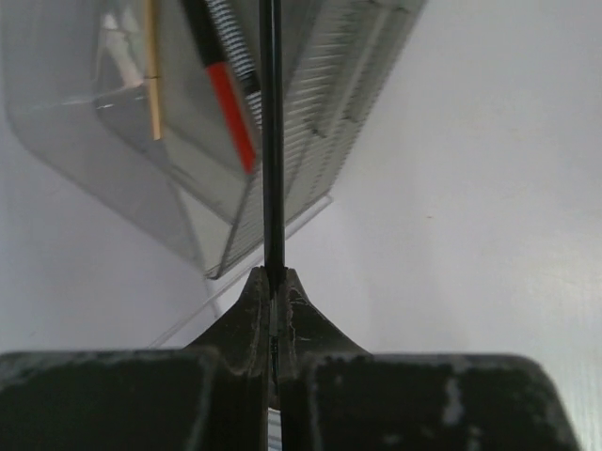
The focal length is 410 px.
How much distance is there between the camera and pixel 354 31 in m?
0.188

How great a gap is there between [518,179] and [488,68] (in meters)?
0.078

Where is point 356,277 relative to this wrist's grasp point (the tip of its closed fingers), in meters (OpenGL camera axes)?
(0.061, -0.030, -0.230)

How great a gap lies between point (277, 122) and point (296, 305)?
52 millimetres

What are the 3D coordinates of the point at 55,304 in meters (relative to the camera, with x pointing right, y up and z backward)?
(-0.242, -0.078, -0.383)

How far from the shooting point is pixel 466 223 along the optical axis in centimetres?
31.2

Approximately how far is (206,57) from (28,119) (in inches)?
8.71

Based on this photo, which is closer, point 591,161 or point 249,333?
point 249,333

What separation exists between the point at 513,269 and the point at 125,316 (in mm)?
393

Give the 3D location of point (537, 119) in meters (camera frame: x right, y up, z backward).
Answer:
(0.151, 0.068, -0.265)

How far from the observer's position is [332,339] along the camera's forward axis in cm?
8.2

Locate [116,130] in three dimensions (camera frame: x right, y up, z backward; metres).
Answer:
(-0.170, 0.088, -0.362)

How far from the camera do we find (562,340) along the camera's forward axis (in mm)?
312

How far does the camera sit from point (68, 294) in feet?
1.294

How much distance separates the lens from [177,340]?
511mm

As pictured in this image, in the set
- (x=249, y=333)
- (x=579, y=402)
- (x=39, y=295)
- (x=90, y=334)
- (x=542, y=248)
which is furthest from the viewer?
(x=90, y=334)

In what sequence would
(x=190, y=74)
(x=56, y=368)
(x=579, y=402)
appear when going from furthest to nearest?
(x=579, y=402) → (x=190, y=74) → (x=56, y=368)

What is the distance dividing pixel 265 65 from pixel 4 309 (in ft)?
1.206

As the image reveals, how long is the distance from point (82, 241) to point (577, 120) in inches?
17.11

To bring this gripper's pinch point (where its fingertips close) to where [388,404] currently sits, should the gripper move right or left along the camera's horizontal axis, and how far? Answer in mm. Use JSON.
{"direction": "right", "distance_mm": 16}

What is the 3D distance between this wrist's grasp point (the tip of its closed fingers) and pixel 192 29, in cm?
15.1

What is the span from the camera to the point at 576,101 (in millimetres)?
252

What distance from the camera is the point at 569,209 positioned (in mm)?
277

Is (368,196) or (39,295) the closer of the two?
(368,196)

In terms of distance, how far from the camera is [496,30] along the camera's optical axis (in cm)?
25.6

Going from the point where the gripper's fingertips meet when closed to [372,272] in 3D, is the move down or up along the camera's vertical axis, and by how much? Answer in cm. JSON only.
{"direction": "down", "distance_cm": 2.5}

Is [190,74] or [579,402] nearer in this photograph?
[190,74]
